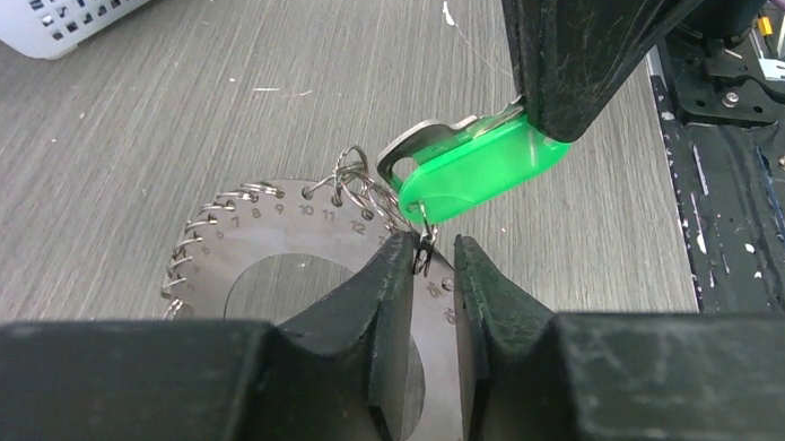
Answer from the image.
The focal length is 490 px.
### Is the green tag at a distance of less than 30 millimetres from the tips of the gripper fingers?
No

